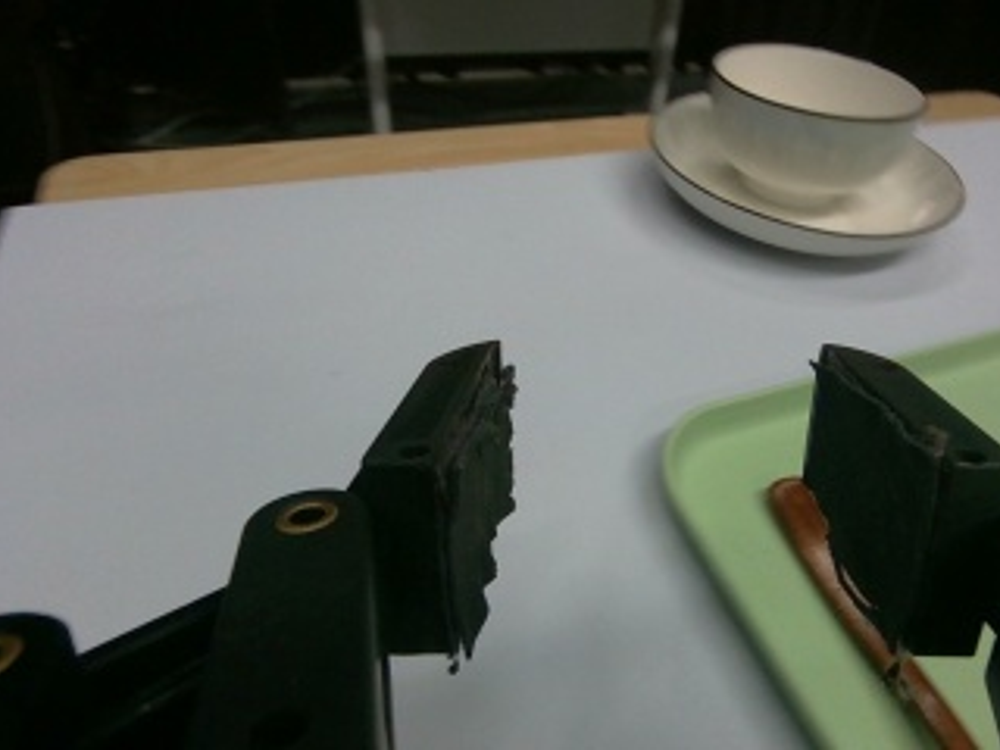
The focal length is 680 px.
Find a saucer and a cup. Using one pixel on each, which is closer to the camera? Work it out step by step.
Saucer: at (917, 195), depth ≈ 39.1 cm
Cup: at (814, 114), depth ≈ 32.3 cm
Compare the depths: 32.3 < 39.1
Answer: cup
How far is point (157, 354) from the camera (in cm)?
26.0
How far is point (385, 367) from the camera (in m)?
0.269
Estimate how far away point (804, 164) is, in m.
0.345
